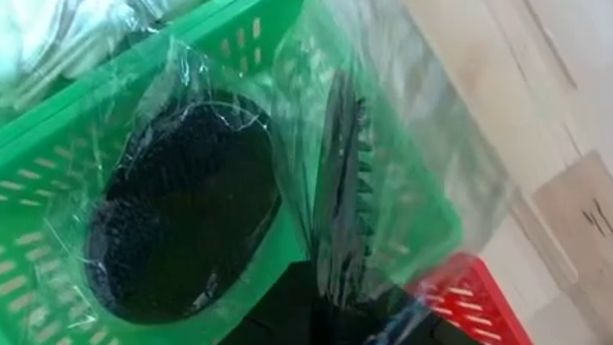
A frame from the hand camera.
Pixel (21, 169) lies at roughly 5.9in from the camera.
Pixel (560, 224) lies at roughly 9.3in from the camera.
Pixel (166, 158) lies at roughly 5.9in from the camera.
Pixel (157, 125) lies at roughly 5.8in from the camera.
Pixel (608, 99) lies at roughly 9.6in from the camera.
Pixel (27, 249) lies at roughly 6.8in from the camera.
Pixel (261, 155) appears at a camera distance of 6.6in.
